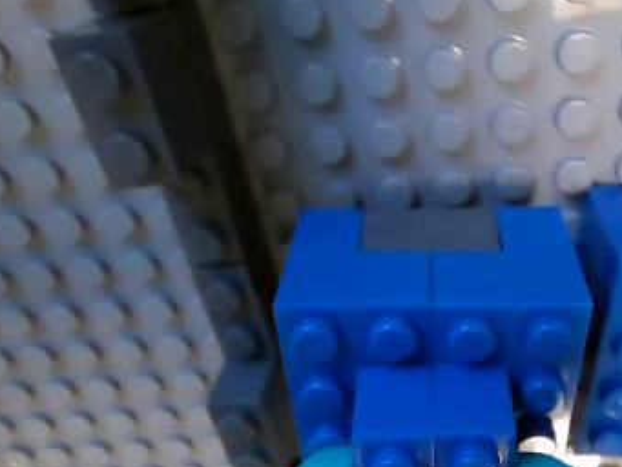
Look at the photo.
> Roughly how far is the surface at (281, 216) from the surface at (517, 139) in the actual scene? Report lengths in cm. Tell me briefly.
Best guess: 3.2 cm.
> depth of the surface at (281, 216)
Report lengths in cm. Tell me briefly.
Close to 8.7 cm.
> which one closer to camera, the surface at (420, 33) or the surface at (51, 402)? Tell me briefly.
The surface at (420, 33) is nearer.
